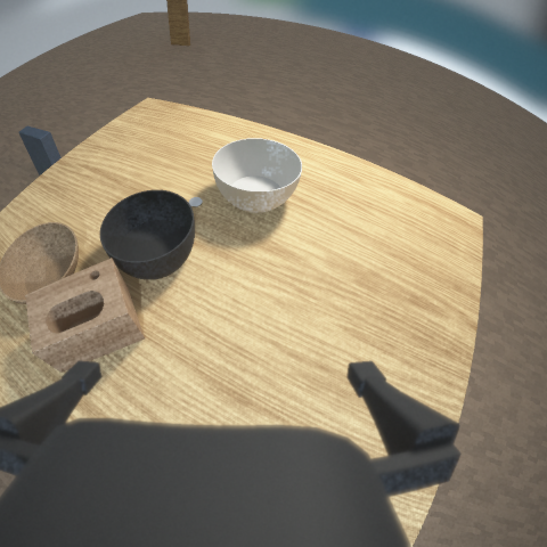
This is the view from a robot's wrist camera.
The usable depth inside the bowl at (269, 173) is 55 millimetres.
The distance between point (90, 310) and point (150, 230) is 135 millimetres.
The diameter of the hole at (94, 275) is 11 millimetres.
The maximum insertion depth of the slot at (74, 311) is 43 millimetres.
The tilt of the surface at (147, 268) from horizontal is 86 deg.
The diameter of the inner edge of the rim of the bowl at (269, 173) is 114 millimetres.
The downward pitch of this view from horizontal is 56 deg.
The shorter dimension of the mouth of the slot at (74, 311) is 33 millimetres.
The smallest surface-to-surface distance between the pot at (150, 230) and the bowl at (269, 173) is 48 millimetres.
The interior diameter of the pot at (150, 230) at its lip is 107 millimetres.
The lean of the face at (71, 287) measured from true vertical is 90 deg.
